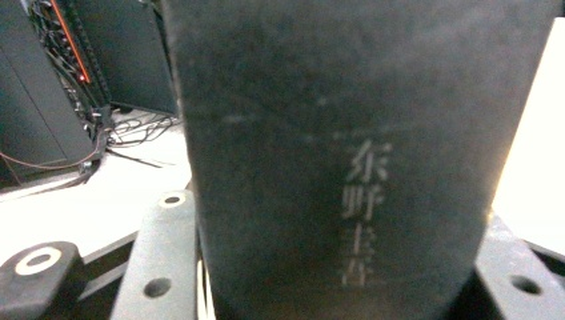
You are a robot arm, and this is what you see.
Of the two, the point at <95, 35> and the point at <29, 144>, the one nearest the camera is the point at <29, 144>.
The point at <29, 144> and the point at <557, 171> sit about 1.62 meters from each other.
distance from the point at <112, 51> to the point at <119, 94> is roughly 0.27 meters
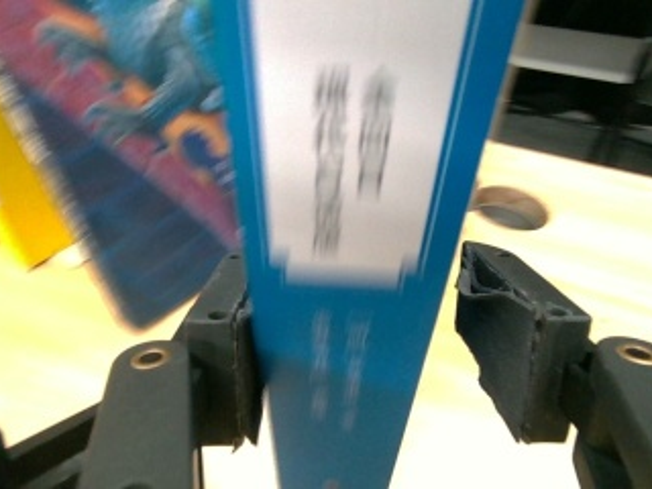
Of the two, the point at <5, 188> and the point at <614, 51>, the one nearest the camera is the point at <5, 188>.
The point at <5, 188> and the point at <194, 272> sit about 0.09 meters from each other.
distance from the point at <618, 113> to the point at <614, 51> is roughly 0.57 meters
